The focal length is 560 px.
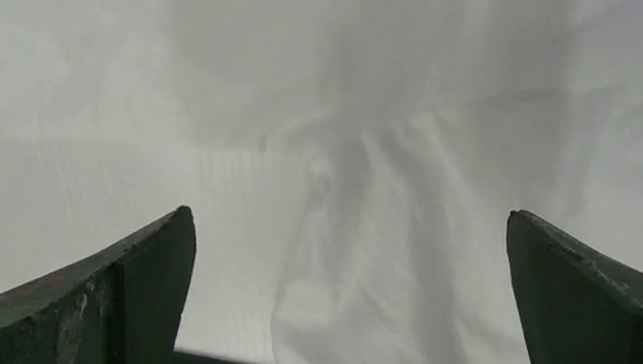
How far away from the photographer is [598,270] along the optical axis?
0.097 m

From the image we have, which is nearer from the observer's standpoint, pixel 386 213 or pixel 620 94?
pixel 620 94

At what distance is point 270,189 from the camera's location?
0.814 feet

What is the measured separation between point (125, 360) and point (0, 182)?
0.237 m

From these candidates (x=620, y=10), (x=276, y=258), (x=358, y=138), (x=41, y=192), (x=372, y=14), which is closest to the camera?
(x=620, y=10)

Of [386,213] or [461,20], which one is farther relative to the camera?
[386,213]

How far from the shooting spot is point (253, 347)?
0.291m

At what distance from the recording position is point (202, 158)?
0.253m

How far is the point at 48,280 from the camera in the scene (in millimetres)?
100

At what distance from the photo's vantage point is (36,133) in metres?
0.281

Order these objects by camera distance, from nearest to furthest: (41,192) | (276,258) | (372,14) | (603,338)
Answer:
(603,338) < (372,14) < (276,258) < (41,192)

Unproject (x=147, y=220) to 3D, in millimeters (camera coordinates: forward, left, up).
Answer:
(279, 83, -18)

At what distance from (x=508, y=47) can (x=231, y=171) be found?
129 mm

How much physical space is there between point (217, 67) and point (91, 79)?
66 mm

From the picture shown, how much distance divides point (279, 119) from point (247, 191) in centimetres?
3.9

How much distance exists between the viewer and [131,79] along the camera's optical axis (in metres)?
0.250

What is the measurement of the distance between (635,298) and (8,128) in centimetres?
29.0

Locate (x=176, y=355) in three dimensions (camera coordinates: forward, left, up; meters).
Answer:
(0.313, 0.077, -0.092)

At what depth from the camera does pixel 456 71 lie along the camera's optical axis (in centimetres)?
20.0

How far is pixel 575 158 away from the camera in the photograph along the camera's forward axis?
198mm

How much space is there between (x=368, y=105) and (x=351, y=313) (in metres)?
0.100

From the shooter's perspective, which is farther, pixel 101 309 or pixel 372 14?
pixel 372 14

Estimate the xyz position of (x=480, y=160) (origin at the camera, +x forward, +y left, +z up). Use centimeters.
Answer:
(21.0, -6.1, 0.8)
